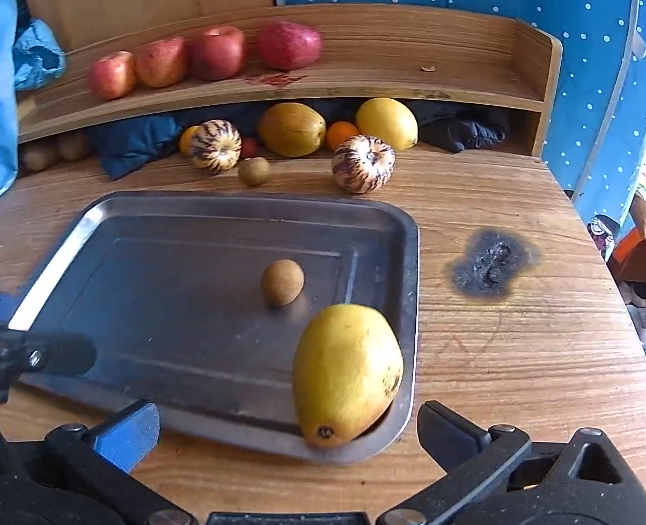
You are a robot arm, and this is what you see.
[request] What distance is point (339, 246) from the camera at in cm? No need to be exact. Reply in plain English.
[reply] Estimated at 30cm.
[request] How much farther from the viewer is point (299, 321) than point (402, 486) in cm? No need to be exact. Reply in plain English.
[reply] 8cm, approximately.
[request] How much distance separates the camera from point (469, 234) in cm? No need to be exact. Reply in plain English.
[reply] That's 31cm.
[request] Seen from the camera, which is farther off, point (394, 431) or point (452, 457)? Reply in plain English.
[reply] Point (394, 431) is further.
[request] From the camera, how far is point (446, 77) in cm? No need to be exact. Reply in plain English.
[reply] The depth is 39cm.
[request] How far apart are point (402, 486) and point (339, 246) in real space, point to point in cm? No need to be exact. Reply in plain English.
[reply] About 18cm apart.
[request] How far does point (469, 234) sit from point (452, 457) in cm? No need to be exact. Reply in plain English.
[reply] 24cm
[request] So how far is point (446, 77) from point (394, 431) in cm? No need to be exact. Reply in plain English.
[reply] They're about 36cm apart.
